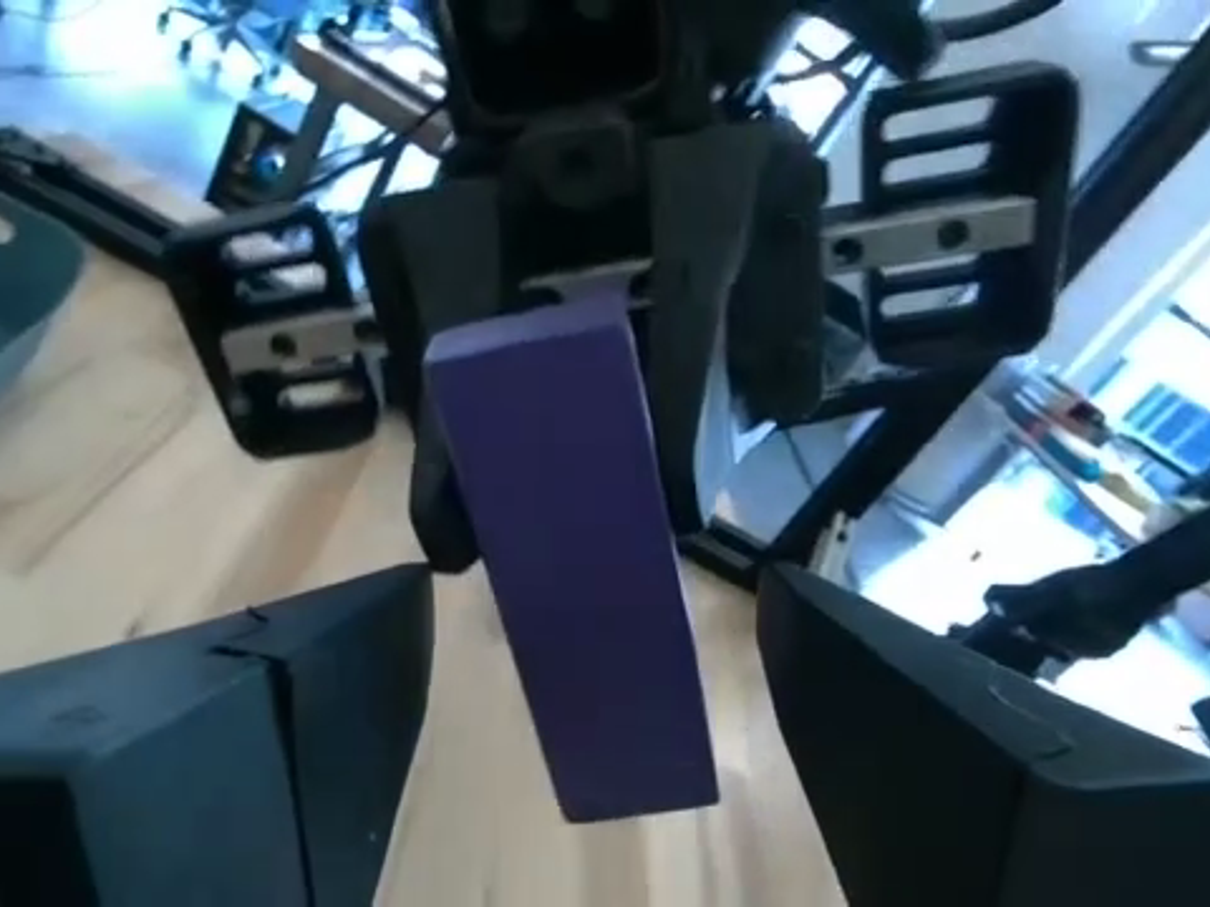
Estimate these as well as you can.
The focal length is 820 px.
### Quick check: the dark blue block near (533, 379) wider than 0.5 inches?
Yes

### Compute the depth of the dark blue block near (533, 379) in camera coordinates.
Around 3.8 inches

